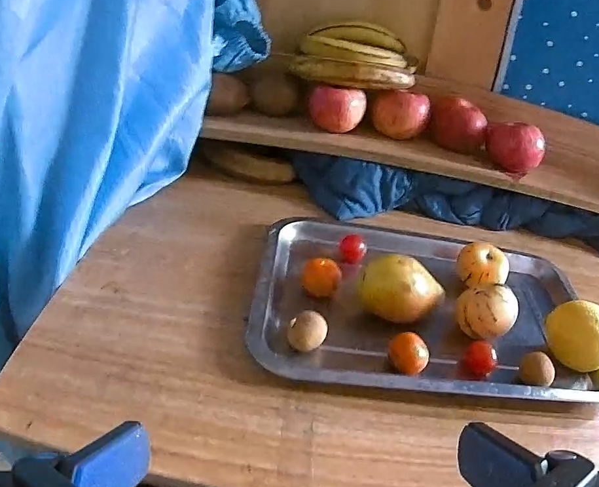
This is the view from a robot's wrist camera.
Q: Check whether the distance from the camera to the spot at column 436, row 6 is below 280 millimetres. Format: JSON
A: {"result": false}
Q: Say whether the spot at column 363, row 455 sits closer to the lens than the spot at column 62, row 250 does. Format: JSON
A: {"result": true}
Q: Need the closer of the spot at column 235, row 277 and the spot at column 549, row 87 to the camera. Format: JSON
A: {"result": "spot at column 235, row 277"}
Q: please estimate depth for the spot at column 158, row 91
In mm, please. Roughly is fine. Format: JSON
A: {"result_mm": 449}
